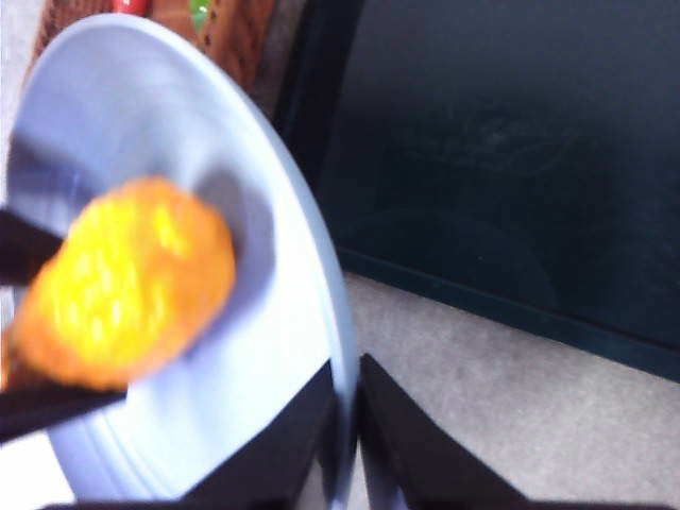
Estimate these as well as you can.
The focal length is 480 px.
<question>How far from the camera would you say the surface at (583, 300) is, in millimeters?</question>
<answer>191 mm</answer>
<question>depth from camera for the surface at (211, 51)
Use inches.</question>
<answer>9.6 in</answer>
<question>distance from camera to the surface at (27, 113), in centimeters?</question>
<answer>17.0 cm</answer>
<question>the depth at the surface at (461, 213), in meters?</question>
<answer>0.223 m</answer>
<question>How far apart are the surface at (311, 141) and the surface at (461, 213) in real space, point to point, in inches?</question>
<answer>4.0 in</answer>
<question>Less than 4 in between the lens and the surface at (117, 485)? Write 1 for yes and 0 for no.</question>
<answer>0</answer>
